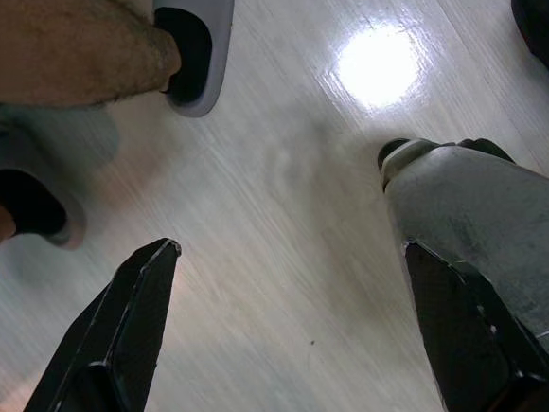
Tell me how far into the scene point (x=288, y=160) sits, measured from the camera. A rough figure will do. Write numbers in words.
Fifty-five centimetres.

Which is nearest the camera out of point (x=266, y=382) and point (x=255, y=4)?
Point (x=255, y=4).

Distance from camera: which is greater, point (x=56, y=275) or point (x=466, y=355)?
Point (x=56, y=275).

How far into the scene is point (x=329, y=148), counting from the camera? A rough figure will do. Write numbers in words.
Fifty-four centimetres.

